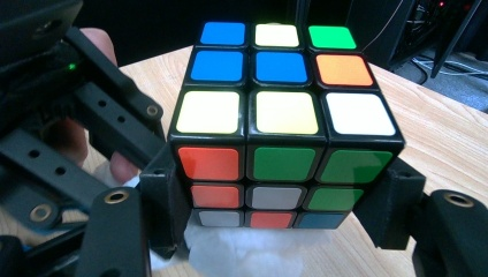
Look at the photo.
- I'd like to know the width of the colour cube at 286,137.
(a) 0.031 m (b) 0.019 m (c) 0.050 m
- (c) 0.050 m
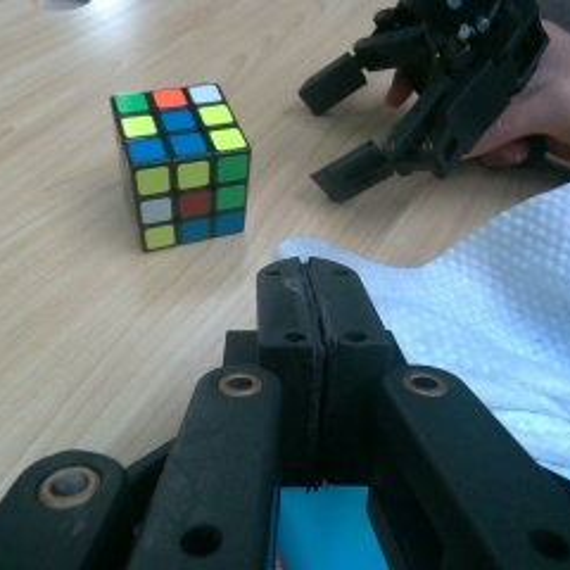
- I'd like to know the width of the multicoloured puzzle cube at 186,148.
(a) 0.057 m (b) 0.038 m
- (a) 0.057 m
